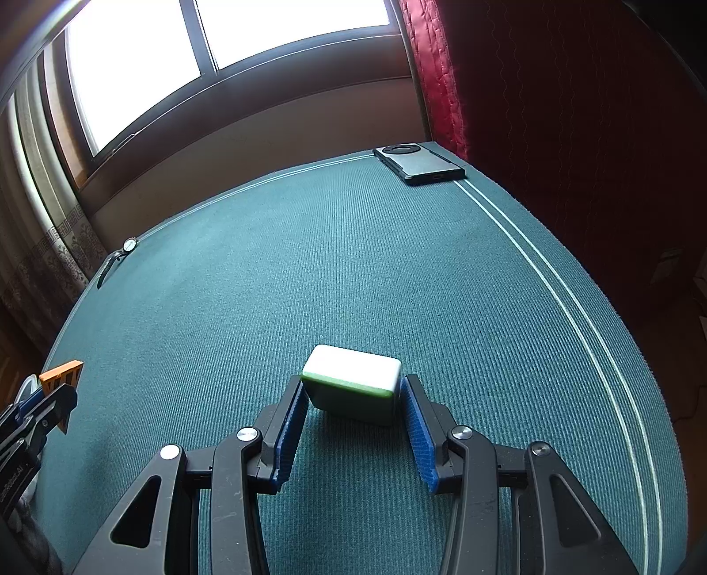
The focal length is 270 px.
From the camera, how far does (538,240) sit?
0.184m

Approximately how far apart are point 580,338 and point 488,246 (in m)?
0.100

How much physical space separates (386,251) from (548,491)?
7.37 inches

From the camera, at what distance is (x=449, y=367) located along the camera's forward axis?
133mm

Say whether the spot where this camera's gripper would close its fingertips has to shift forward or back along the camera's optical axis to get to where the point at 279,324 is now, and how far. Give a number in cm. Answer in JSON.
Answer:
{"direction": "forward", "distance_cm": 4.7}

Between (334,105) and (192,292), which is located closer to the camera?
(192,292)

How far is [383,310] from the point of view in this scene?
167 mm

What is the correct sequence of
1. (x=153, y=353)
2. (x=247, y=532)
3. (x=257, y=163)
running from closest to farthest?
(x=247, y=532) < (x=153, y=353) < (x=257, y=163)

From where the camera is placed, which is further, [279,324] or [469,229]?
[469,229]

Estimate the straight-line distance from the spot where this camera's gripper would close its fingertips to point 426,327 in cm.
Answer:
5.3

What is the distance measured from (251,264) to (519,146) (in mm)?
398

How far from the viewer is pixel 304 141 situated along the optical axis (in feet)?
1.706

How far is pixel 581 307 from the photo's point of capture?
134 mm

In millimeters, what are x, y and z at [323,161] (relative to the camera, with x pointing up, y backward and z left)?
(252, -409, 54)

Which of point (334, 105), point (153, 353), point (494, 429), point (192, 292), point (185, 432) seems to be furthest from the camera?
point (334, 105)

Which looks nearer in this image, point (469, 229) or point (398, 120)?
point (469, 229)

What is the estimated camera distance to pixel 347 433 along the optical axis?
0.121 m

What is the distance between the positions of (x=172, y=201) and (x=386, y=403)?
77.0cm

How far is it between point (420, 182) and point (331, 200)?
10.5 cm

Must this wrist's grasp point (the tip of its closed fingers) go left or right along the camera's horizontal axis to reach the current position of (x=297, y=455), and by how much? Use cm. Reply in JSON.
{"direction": "left", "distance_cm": 2.9}

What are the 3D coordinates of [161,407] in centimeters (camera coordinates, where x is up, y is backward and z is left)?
(-6.8, -14.7, 13.6)

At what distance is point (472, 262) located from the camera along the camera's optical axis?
180 mm

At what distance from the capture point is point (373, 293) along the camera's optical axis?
0.178 meters

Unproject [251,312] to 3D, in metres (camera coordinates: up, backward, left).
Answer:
(-0.001, -0.190, 0.076)

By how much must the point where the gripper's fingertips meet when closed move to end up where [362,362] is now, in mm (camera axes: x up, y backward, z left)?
(15, 18, -2)

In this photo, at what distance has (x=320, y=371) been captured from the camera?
0.109 metres

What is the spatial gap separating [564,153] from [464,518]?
48.2cm
